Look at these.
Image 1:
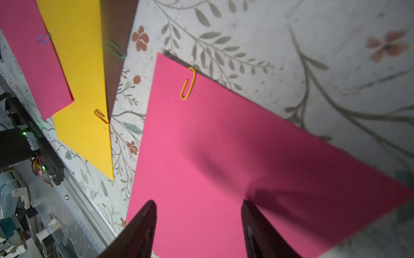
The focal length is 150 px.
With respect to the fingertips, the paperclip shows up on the left side of the frame.
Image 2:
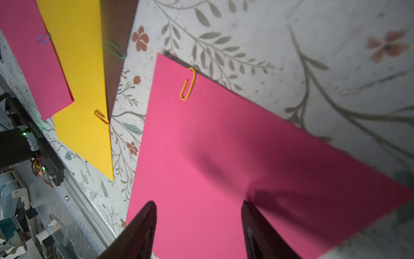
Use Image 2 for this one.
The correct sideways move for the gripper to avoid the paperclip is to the right.
